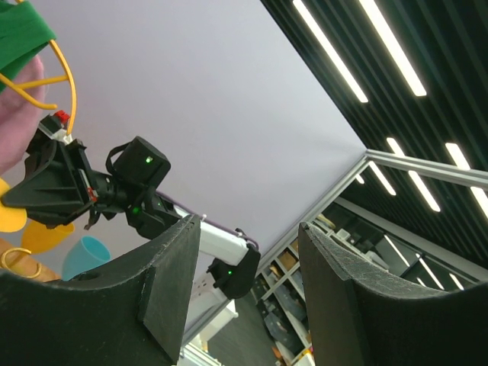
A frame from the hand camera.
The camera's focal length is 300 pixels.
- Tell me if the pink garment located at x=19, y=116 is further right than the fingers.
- no
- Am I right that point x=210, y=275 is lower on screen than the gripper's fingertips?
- yes
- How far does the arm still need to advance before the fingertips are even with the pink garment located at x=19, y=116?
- 22 centimetres
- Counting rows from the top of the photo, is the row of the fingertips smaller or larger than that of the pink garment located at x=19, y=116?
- larger
